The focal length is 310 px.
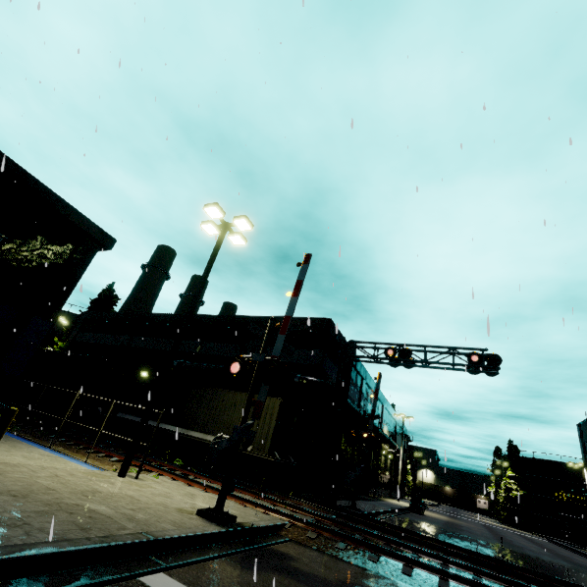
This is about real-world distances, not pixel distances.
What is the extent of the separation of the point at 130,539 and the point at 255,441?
1116 centimetres

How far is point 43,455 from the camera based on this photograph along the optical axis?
10.1 metres

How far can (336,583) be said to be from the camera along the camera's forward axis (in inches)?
232

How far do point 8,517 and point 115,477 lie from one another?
17.2ft

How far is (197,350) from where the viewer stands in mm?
25943

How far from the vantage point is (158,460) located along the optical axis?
46.9 ft

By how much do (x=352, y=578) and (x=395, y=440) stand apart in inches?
1759

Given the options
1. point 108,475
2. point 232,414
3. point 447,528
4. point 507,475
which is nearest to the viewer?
point 108,475

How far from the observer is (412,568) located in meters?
7.33

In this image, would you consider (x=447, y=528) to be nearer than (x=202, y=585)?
No

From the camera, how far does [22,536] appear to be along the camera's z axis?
391cm

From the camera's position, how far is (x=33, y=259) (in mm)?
16072

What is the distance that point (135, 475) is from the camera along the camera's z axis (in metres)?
9.59

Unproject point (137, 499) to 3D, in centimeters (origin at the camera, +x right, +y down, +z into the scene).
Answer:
(-360, 480, 720)

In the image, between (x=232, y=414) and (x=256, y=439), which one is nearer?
(x=256, y=439)

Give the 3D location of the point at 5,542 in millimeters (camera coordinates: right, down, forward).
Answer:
(-3389, 2946, 3655)

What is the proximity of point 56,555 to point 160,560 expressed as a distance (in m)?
1.65

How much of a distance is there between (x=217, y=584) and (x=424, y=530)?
1849cm

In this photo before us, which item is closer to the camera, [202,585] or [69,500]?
[202,585]

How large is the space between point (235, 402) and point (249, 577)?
1186 centimetres

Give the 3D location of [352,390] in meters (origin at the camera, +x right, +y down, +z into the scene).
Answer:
(5.30, 8.78, 27.90)

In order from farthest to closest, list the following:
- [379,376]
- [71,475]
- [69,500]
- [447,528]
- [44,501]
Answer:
1. [447,528]
2. [379,376]
3. [71,475]
4. [69,500]
5. [44,501]

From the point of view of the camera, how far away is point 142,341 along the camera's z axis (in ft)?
97.3
